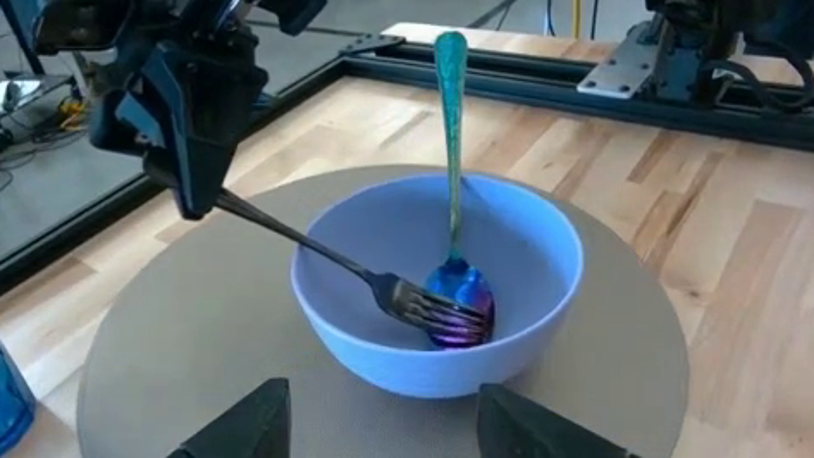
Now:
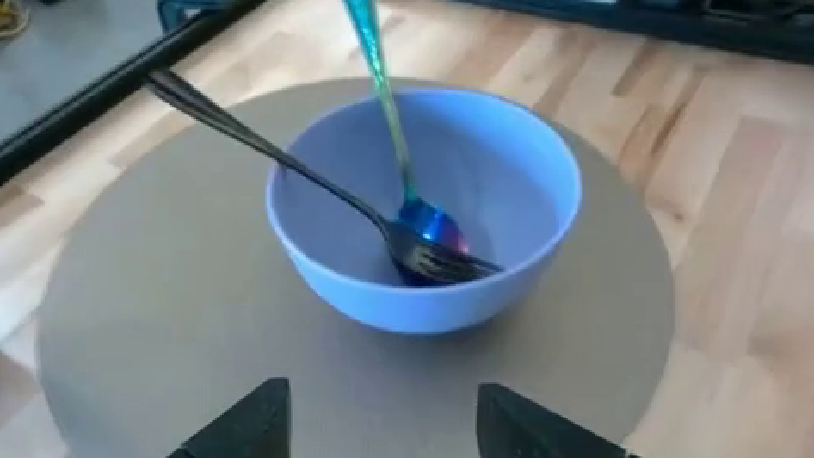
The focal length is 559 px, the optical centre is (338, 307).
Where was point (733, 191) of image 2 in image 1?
[749, 271]
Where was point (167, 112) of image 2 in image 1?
hidden
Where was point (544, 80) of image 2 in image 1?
[562, 167]
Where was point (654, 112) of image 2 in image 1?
[669, 197]
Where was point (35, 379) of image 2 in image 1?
[72, 431]
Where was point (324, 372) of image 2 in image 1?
[340, 434]
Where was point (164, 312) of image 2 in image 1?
[195, 373]
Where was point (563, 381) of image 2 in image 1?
hidden
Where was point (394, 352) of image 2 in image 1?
[409, 417]
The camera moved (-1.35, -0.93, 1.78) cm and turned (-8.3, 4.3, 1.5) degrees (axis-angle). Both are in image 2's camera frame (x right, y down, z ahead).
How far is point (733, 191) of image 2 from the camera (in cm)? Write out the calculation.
Match in image 1: (749, 271)
Lens distortion: small
Corrected for the turn = (749, 271) rotated by (8.3, -4.3, -1.5) degrees = (693, 182)
Parallax in x = 693 - 733 = -40 px
Pixels from centre = 693 - 338 = 355 px
Depth = (focal length · move right - pixels from centre · move ahead) / parallax = (559 · (-1.35) - 355 · 1.78) / (-40) = (-754.65 - 631.9) / (-40) = -1386.55 / (-40) = 34.7 cm
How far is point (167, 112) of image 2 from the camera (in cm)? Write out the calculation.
Match in image 1: hidden, so can't triangulate
Estimated depth ≈ 46.8 cm
